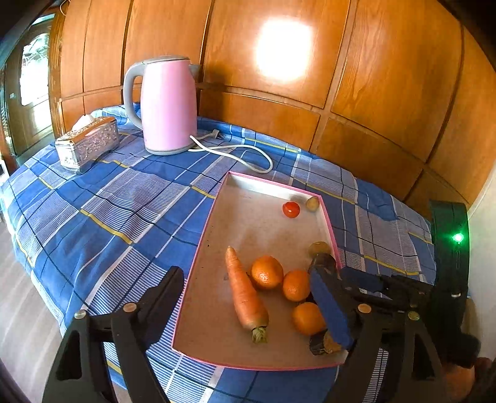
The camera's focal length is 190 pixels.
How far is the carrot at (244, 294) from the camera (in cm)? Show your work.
Physical size ≈ 2.7 cm
Opposite edges: (232, 300), (256, 290)
Apparent size = √((256 - 232)² + (300 - 290)²) = 26 px
Distance from the camera = focal length × physical size / apparent size = 190 × 2.7 / 26 = 19.7 cm
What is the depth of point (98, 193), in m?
0.29
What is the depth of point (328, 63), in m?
0.34
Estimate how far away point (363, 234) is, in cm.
34.2
